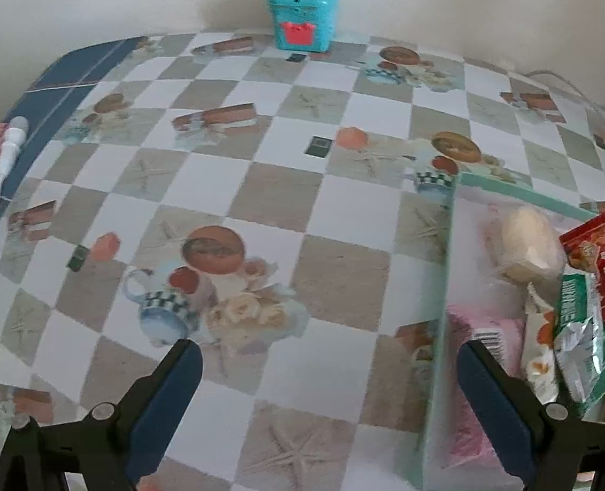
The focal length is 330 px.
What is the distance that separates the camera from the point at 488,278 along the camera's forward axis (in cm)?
21.6

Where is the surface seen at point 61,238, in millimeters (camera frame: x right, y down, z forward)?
(-237, -8, 259)

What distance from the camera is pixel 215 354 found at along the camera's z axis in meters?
0.21

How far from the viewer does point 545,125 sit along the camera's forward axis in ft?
1.01

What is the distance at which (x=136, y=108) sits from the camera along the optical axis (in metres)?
0.34

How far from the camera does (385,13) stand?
0.36 meters

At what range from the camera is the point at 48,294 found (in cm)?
23.2

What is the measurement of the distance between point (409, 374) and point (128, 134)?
36.1 cm

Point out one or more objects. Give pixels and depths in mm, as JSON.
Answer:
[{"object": "checkered tablecloth", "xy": [275, 206], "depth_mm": 260}, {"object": "teal box", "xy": [302, 16], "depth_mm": 324}, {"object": "pink packet", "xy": [500, 340], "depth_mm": 161}]

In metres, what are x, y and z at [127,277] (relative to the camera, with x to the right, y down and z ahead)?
(-0.141, 0.024, 0.236)

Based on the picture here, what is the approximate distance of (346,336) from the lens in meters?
0.21

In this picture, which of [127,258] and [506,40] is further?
[506,40]

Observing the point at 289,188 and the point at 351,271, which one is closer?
the point at 351,271

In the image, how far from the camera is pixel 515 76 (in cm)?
34.2

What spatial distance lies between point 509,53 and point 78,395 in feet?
2.05

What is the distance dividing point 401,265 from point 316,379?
0.330 ft

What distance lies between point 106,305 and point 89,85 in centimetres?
39.2

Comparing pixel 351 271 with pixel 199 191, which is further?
pixel 199 191
